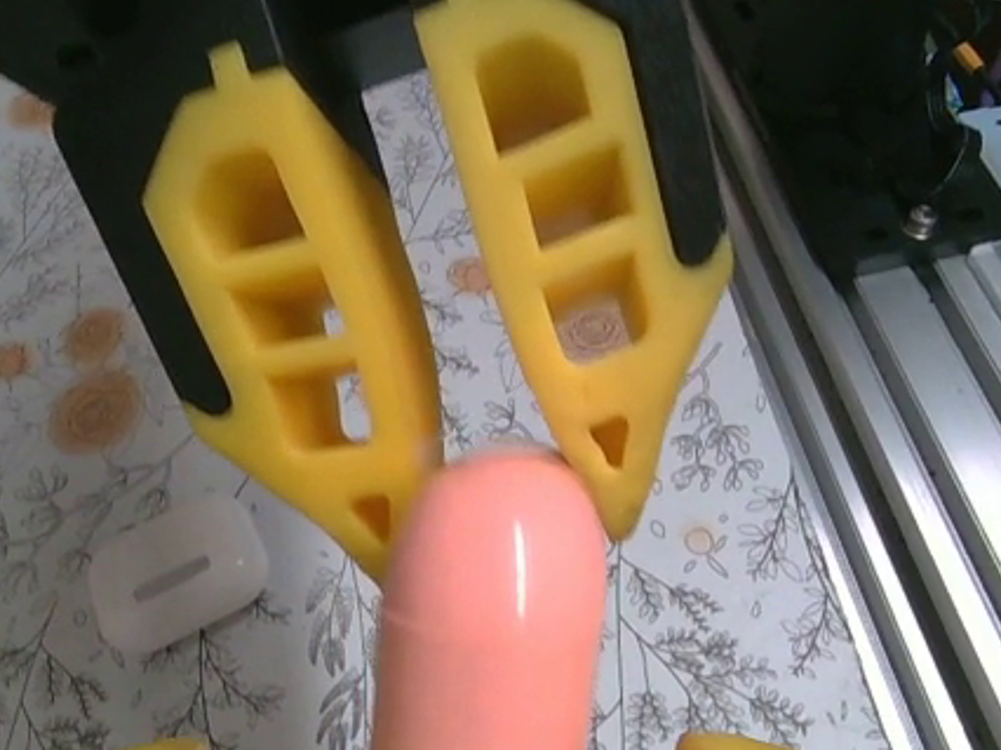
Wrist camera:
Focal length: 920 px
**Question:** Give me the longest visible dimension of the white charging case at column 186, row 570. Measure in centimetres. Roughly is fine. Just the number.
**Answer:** 6

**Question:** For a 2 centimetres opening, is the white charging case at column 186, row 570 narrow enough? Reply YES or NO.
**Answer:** NO

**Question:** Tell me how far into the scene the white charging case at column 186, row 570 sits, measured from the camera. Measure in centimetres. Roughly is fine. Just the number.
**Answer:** 30

